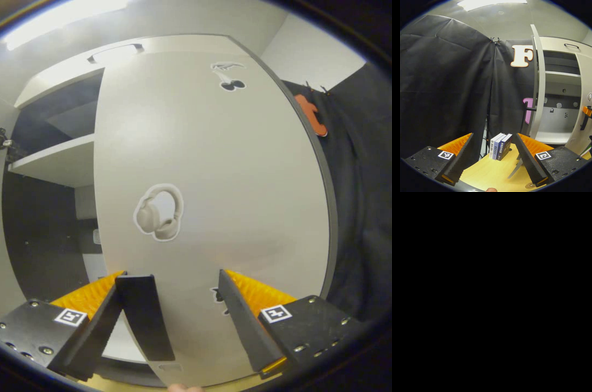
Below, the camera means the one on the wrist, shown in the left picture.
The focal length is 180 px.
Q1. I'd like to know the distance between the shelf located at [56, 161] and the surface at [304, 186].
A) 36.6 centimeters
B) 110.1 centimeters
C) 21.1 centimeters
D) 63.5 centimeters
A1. A) 36.6 centimeters

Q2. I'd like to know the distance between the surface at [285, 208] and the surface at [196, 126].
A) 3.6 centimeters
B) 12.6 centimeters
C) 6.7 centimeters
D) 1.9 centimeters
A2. B) 12.6 centimeters

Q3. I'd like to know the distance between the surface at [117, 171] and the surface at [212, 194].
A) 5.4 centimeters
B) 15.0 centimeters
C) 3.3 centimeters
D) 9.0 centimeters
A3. D) 9.0 centimeters

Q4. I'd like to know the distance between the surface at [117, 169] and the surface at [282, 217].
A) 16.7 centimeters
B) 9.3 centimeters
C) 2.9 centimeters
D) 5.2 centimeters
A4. A) 16.7 centimeters

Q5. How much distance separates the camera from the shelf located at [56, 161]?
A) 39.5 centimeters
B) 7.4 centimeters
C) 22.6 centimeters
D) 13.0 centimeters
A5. C) 22.6 centimeters

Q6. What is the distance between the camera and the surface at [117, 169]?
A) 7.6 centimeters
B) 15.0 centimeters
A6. B) 15.0 centimeters

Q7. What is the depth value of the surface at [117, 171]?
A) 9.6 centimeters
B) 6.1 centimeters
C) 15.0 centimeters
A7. C) 15.0 centimeters

